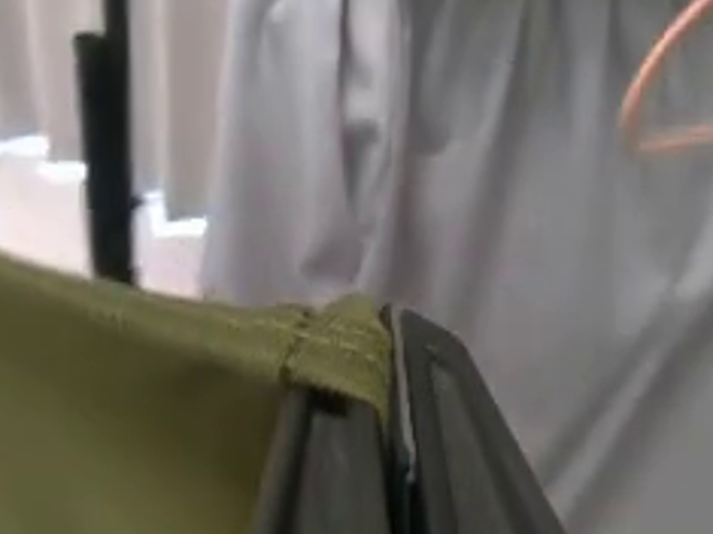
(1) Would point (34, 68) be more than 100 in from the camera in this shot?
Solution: no
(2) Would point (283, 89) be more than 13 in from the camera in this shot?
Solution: yes
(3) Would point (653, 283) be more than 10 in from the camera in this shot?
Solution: yes
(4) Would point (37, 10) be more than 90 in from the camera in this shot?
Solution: no
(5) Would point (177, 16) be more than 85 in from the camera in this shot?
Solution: no
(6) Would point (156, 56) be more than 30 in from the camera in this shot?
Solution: yes
